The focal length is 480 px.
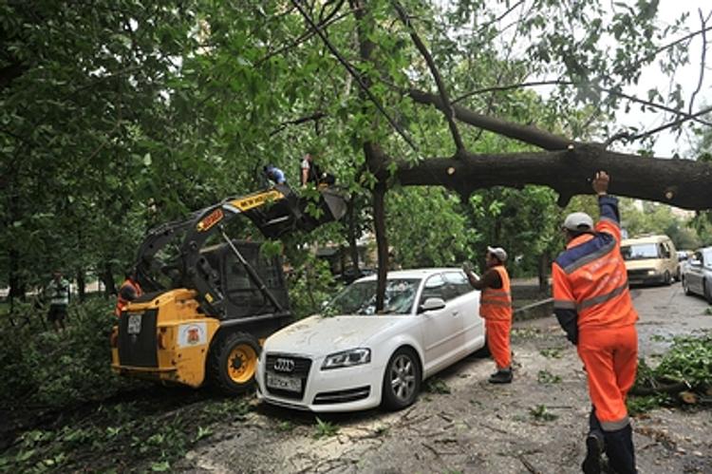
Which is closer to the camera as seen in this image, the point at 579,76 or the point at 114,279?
the point at 579,76

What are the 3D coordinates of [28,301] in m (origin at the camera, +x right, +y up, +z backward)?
(-8.35, -1.65, -12.26)

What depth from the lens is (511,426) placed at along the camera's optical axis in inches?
188

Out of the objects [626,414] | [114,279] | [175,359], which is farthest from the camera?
[114,279]

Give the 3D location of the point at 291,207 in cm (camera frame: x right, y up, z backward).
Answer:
(-90, 41, -676)

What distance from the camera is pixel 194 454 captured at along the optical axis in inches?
185

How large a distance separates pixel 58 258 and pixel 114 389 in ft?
22.5

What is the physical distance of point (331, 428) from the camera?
16.2 feet

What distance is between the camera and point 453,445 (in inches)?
174

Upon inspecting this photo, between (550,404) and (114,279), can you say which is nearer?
(550,404)

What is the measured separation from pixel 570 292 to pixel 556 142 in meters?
2.14

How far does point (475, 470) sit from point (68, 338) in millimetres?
9105

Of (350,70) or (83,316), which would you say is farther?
(83,316)

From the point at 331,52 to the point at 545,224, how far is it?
12227mm

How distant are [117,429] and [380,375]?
304 cm

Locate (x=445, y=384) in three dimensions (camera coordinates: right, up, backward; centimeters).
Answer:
(119, -195, -634)

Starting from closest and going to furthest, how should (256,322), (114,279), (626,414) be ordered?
(626,414) → (256,322) → (114,279)

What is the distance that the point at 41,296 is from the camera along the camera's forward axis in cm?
1266

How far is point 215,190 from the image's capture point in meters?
8.99

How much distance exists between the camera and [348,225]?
528 inches

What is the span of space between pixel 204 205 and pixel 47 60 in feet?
17.5

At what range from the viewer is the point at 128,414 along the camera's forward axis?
6.14m

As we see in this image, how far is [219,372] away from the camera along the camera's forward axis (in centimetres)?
629
